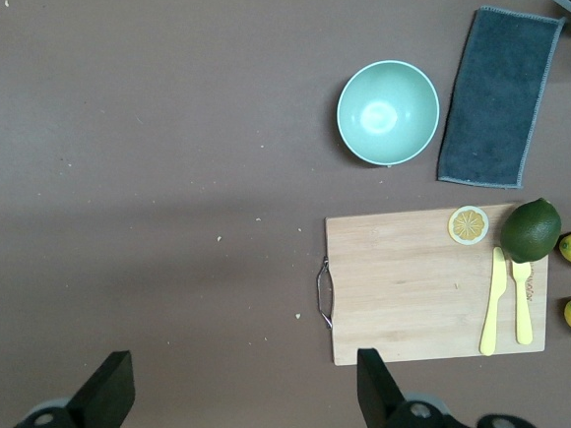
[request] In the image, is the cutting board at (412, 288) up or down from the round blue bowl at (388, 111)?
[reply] Down
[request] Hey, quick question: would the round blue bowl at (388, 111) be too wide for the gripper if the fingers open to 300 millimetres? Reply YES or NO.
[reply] NO
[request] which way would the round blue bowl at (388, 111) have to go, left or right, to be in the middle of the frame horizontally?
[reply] Left
